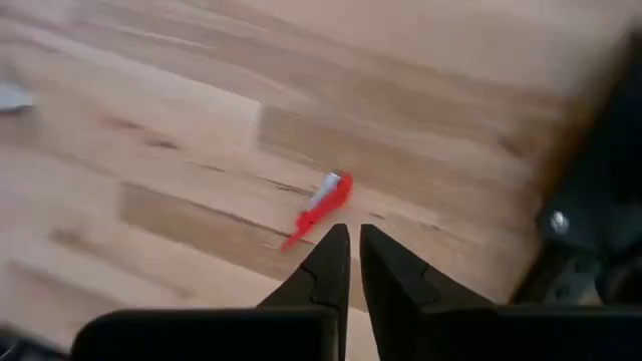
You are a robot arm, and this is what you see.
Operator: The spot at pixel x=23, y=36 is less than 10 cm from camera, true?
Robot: No.
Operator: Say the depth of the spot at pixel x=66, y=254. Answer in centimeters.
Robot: 29 cm.
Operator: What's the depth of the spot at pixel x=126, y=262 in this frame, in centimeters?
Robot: 28 cm.
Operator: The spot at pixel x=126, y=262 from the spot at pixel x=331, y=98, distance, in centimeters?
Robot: 23 cm.
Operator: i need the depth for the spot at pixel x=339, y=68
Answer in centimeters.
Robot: 19 cm.
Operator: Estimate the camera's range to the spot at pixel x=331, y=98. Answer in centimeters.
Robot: 20 cm.
